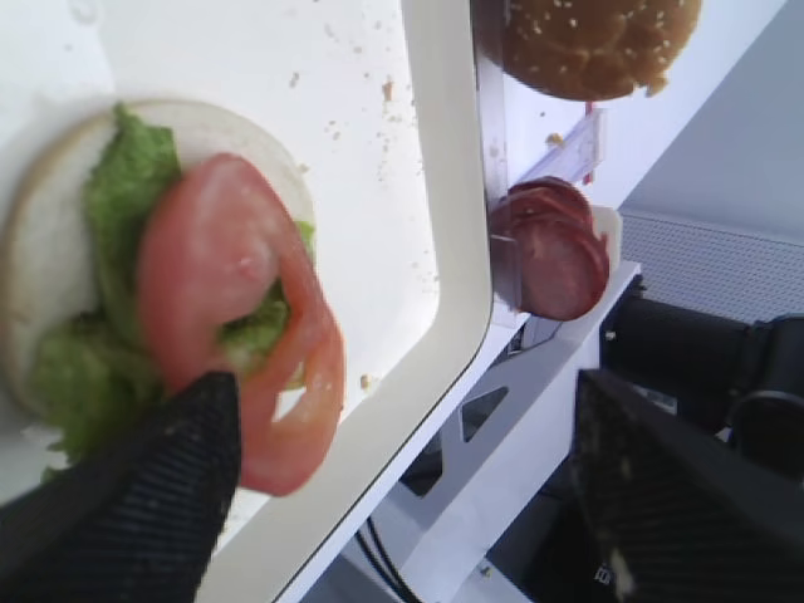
By how much should the gripper move forward to bring its tips level with the tomato slice seen at (228,289)? Use a full sentence.
The approach depth from the fingertips to the tomato slice seen at (228,289) is about 2.7 centimeters.
Where do I need to move, side to side and up and down, to be pointing at the tomato slice seen at (228,289)? Use a full sentence.
Relative to where the gripper currently aims, the tomato slice seen at (228,289) lies 4.1 centimeters to the left and 1.6 centimeters up.
